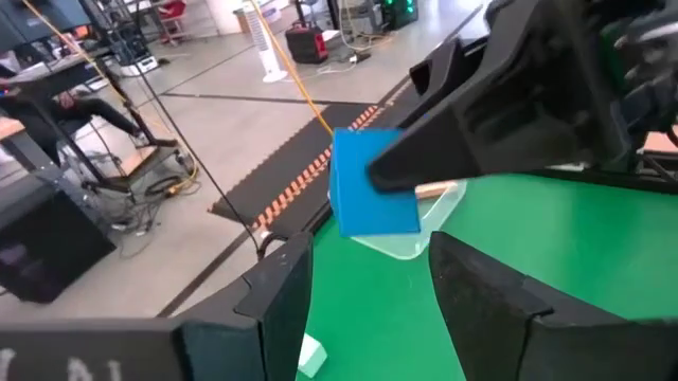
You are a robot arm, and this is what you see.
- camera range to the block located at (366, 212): 12cm
